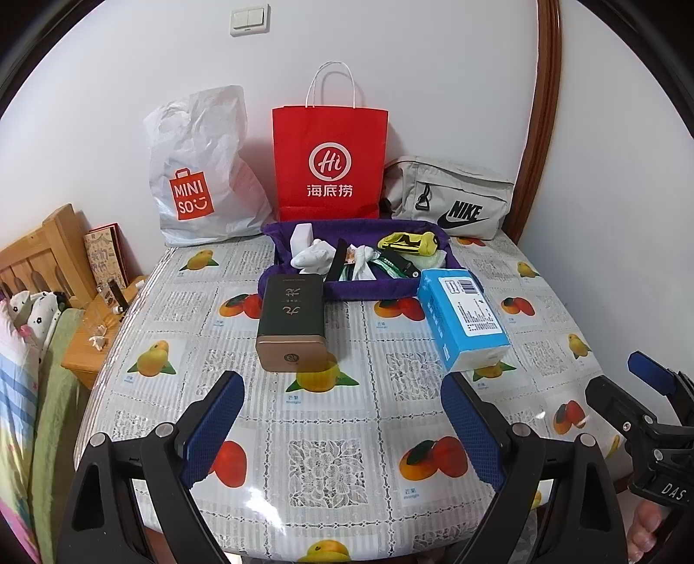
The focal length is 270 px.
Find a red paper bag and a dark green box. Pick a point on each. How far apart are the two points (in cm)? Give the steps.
Red paper bag: pixel (330, 165), depth ≈ 49.4 cm
Dark green box: pixel (293, 321), depth ≈ 30.6 cm
Offset across the image ≈ 30.2 cm
Depth offset = 49.4 - 30.6 = 18.8 cm
Distance = sqrt(offset across the image^2 + depth offset^2) = sqrt(30.2^2 + 18.8^2) = 35.6 cm
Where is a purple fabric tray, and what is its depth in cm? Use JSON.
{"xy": [299, 230], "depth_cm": 46.9}
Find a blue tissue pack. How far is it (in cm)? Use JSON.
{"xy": [462, 317], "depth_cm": 33.3}
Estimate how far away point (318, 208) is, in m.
0.560
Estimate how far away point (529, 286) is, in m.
0.493
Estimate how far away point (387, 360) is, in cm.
34.8
